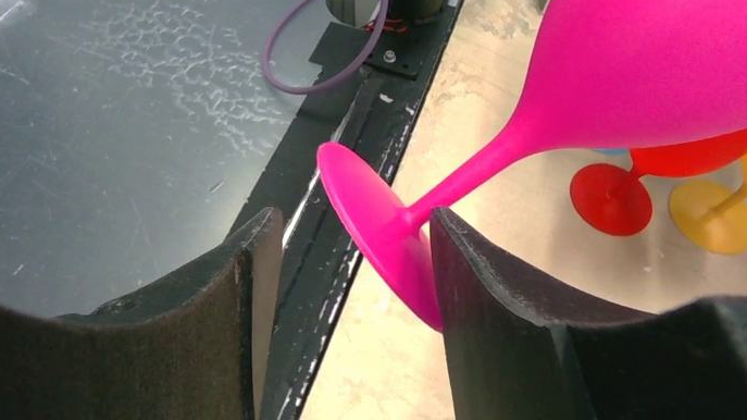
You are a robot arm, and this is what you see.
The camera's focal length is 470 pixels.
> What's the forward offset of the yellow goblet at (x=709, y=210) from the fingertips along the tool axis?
15.1 cm forward.
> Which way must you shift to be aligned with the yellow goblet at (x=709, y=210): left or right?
Right for the yellow goblet at (x=709, y=210).
